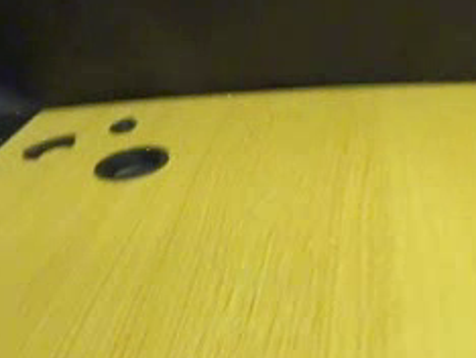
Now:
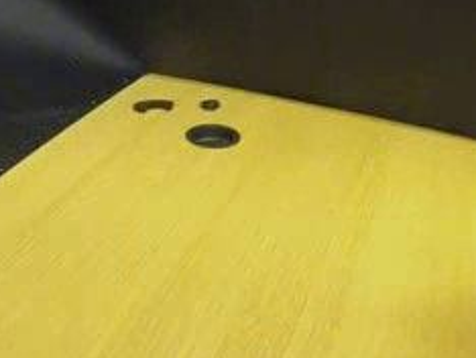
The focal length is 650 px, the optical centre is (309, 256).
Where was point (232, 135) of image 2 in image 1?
[159, 155]
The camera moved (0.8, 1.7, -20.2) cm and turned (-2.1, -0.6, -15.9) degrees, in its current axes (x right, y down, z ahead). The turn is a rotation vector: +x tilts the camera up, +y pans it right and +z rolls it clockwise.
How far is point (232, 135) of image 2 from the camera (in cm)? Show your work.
Match in image 1: (159, 155)
Lens distortion: too large to triangulate
Depth by eye ≈ 67.2 cm
